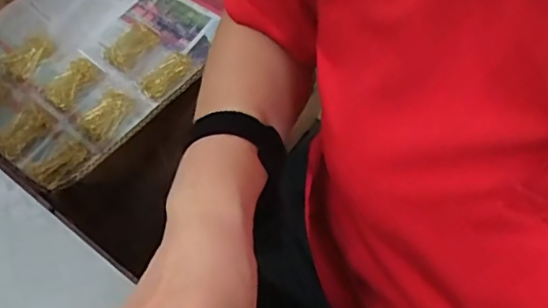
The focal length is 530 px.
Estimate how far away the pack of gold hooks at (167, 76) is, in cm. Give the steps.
Edges: (145, 93), (189, 55)
True size ≈ 7.3 cm
Size in the image = √((189 - 145)² + (93 - 55)²) = 58 px
Depth = focal length × true size / size in the image = 530 × 7.3 / 58 = 66.7 cm
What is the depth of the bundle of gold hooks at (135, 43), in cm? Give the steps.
Edges: (111, 64), (150, 28)
True size ≈ 6.9 cm
Size in the image = √((150 - 111)² + (64 - 28)²) = 53 px
Depth = focal length × true size / size in the image = 530 × 6.9 / 53 = 69.0 cm
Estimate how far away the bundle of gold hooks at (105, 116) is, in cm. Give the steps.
Edges: (87, 135), (127, 95)
True size ≈ 6.9 cm
Size in the image = √((127 - 87)² + (135 - 95)²) = 57 px
Depth = focal length × true size / size in the image = 530 × 6.9 / 57 = 64.2 cm
